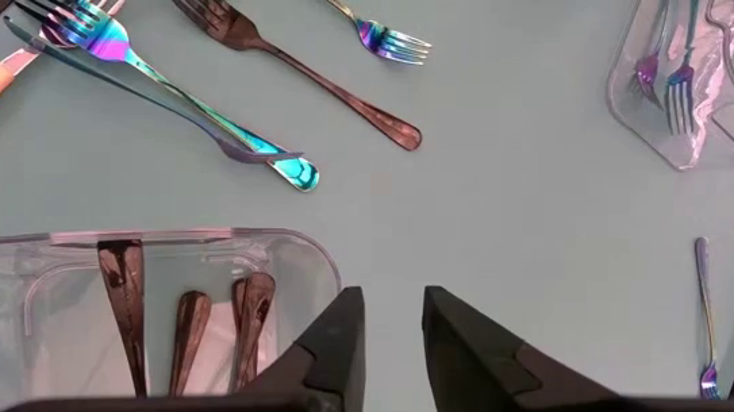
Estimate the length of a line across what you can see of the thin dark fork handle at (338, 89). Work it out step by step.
True size ≈ 13.7 cm
Edges: (263, 39), (419, 144)
Size in pixels = √((419 − 263)² + (144 − 39)²) = 188 px
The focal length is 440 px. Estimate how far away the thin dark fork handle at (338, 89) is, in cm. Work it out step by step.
Distance from the camera = focal length × true size / size in pixels = 440 × 13.7 / 188 = 32.1 cm
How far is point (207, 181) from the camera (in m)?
0.287
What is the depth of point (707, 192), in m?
0.478
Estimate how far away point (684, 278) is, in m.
0.461
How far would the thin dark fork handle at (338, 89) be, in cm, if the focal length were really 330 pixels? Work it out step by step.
Distance from the camera = focal length × true size / size in pixels = 330 × 13.7 / 188 = 24.0 cm
